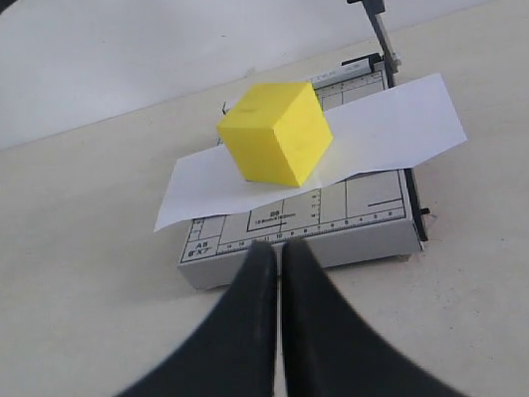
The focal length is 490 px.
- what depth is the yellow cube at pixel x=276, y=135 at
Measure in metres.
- Somewhere near 0.356 metres.
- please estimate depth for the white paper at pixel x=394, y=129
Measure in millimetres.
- Roughly 395 millimetres from the viewpoint.
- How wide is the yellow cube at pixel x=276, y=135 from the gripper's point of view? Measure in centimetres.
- 8.0 centimetres wide.
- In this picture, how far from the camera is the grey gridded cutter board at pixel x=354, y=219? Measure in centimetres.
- Close to 33.4 centimetres.
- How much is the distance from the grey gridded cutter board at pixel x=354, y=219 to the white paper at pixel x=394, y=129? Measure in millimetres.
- The distance is about 97 millimetres.
